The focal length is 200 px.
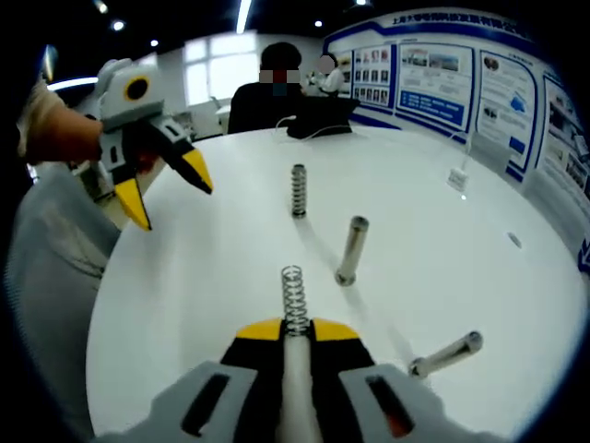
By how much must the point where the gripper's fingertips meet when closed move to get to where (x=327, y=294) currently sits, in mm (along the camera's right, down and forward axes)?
(18, -12, 13)

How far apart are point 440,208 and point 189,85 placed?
482.6 centimetres

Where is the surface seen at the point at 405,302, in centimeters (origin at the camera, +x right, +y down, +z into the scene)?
(8.4, 5.8, 12.8)

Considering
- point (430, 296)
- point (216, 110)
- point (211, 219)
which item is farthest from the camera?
point (216, 110)

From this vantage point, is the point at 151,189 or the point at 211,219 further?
the point at 151,189

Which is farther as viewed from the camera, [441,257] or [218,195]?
[218,195]

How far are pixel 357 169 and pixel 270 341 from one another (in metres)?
0.312

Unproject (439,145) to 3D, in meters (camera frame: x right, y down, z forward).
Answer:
(0.627, -0.367, 0.634)

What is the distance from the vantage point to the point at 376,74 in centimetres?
211.2

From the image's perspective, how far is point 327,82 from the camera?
5.594 feet

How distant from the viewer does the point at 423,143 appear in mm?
586

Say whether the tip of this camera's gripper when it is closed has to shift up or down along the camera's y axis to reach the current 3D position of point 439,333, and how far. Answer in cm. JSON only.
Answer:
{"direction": "down", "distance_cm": 1.9}

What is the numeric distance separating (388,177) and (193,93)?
15.343ft

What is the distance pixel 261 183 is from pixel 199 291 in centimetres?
18.4

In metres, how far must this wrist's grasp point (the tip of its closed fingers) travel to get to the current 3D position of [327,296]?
0.024

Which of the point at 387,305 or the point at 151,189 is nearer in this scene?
the point at 387,305

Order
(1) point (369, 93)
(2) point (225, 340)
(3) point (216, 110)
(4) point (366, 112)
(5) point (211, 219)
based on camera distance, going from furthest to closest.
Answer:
1. (3) point (216, 110)
2. (4) point (366, 112)
3. (1) point (369, 93)
4. (5) point (211, 219)
5. (2) point (225, 340)

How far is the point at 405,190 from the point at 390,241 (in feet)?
0.439

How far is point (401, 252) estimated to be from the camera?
0.557 ft

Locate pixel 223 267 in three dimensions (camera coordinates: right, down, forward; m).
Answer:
(-0.064, 0.034, 0.158)

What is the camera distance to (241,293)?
13.9cm

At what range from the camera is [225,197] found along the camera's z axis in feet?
0.815

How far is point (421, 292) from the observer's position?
13.3cm

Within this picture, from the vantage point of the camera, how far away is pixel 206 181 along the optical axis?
0.156 meters

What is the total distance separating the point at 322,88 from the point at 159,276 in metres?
2.396

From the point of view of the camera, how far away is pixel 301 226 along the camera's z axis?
200 millimetres

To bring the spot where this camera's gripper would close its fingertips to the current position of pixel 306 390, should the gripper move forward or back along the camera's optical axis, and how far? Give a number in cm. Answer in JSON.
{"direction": "back", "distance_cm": 4.1}
